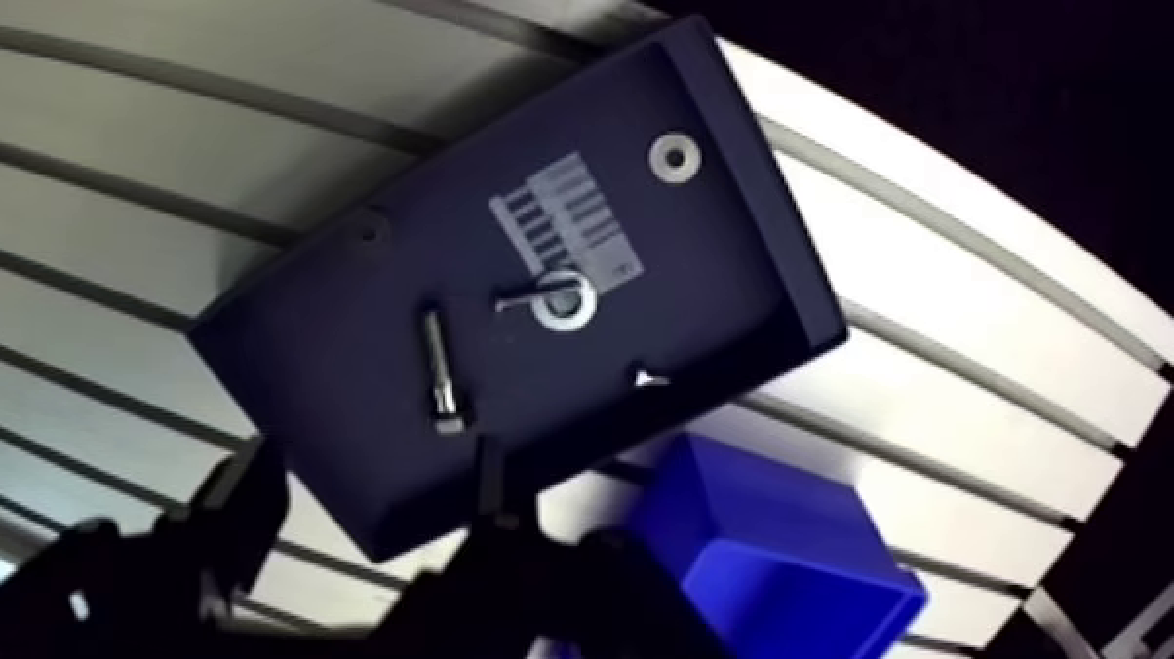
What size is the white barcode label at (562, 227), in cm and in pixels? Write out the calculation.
Real span ≈ 5.0 cm
Edge pixels: (532, 176), (601, 294)
Apparent span = √((601 - 532)² + (294 - 176)²) = 137 px
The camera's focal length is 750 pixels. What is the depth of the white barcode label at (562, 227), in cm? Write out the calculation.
Distance = focal length × real span / apparent span = 750 × 5.0 / 137 = 27.4 cm
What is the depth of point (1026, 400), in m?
0.294
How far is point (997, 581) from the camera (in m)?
0.348
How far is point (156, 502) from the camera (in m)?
0.337
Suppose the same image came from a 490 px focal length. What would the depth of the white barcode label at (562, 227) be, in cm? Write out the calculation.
Distance = focal length × real span / apparent span = 490 × 5.0 / 137 = 17.9 cm
